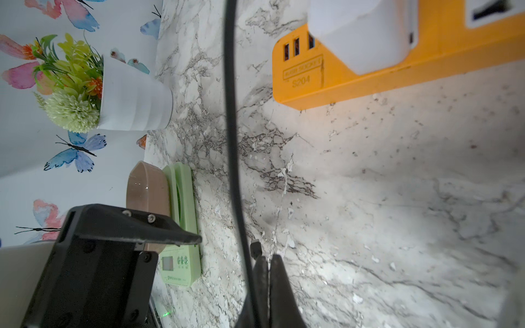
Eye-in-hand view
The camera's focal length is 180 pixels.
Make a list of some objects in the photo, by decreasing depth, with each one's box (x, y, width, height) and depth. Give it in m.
- white flower pot: [98, 56, 75, 75], 0.333 m
- artificial flower plant: [29, 33, 74, 100], 0.285 m
- brown plastic bowl: [126, 161, 44, 92], 0.252 m
- orange power strip: [272, 0, 253, 110], 0.133 m

